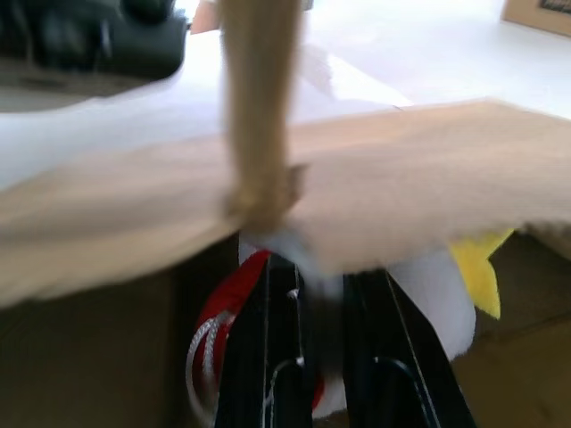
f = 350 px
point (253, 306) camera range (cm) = 7
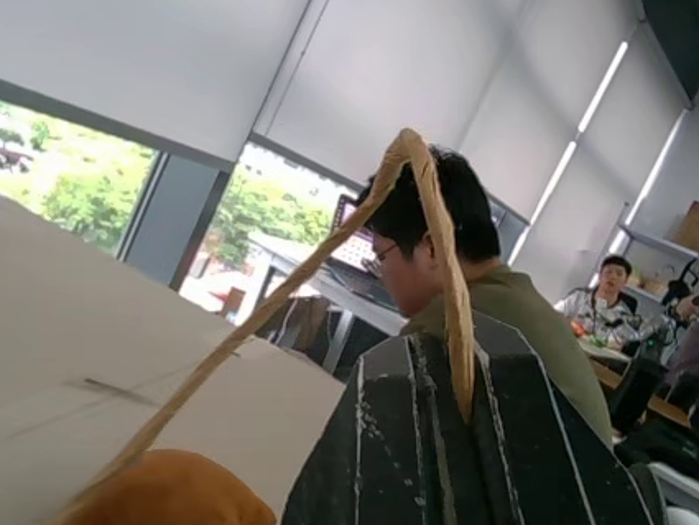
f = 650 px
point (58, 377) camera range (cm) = 43
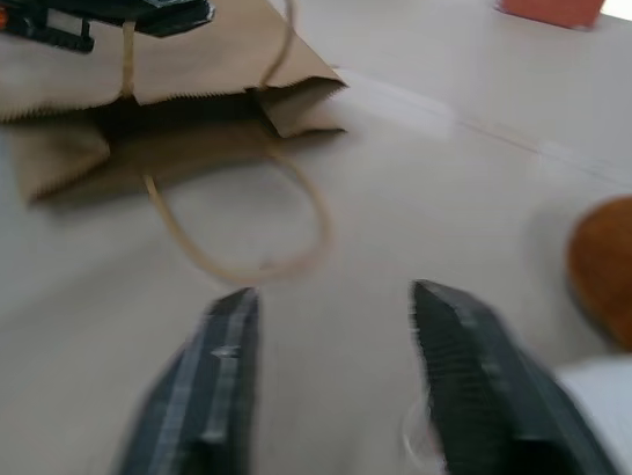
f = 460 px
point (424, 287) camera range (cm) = 10
